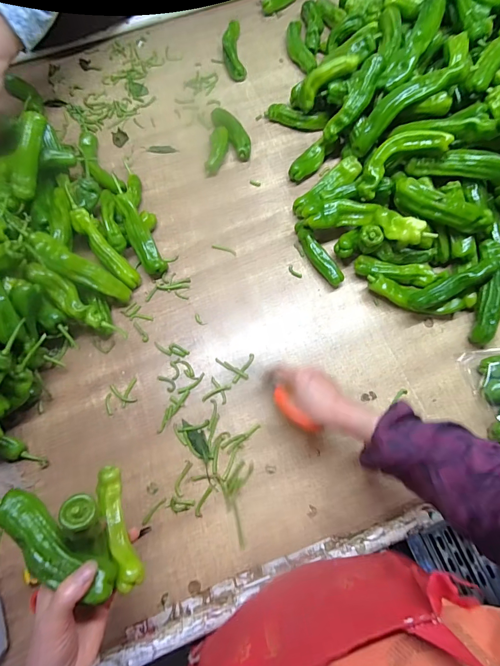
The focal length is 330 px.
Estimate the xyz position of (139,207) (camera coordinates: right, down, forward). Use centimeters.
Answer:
(-22.0, -25.0, 66.3)

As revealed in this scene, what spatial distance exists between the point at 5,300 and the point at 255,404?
0.396 meters

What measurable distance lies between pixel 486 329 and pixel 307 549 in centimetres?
44.8

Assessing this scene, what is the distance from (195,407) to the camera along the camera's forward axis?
548 mm

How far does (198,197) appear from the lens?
2.228ft

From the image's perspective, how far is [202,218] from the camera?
66.1 cm

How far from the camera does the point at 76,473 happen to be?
1.716 feet

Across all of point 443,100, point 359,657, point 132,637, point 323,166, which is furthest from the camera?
point 323,166

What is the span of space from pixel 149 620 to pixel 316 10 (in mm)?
1227

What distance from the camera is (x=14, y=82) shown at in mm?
748

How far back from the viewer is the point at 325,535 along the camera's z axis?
0.495 meters

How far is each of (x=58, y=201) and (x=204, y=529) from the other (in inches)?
23.23

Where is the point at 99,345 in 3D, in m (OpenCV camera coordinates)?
(-0.265, 0.022, 0.585)

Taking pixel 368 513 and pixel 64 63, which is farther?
pixel 64 63

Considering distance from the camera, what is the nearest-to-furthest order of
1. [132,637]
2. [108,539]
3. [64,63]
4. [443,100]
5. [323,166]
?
[108,539]
[132,637]
[443,100]
[323,166]
[64,63]

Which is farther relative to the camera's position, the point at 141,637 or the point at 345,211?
the point at 345,211

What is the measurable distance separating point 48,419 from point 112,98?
0.711 meters

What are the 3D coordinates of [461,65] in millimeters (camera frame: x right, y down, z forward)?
(329, -416, 518)

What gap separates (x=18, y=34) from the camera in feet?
1.832

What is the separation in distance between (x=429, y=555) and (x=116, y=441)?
0.631 meters

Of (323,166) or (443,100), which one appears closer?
(443,100)

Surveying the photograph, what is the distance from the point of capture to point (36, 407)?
54.9 centimetres

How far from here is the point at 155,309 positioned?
0.601m
